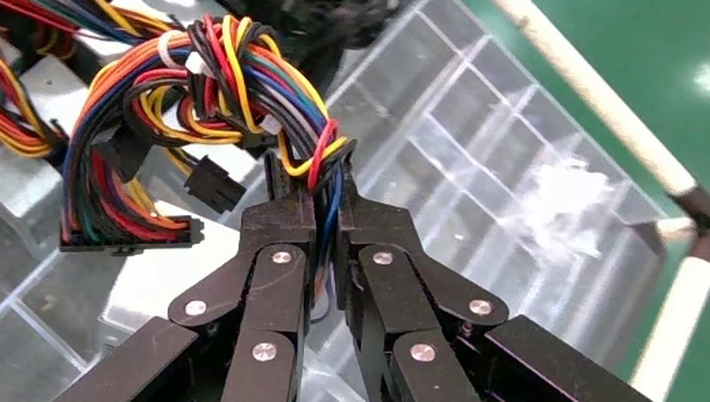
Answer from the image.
1. Checking: how far is the spot at <608, 209> from the spot at <12, 134> (centimetres)?
60.7cm
2. Is the spot at <577, 79> nearer the camera than the spot at <379, 280> is? True or false?
false
3. Report the depth value at the spot at <631, 245>. [centimetres]
73.7cm
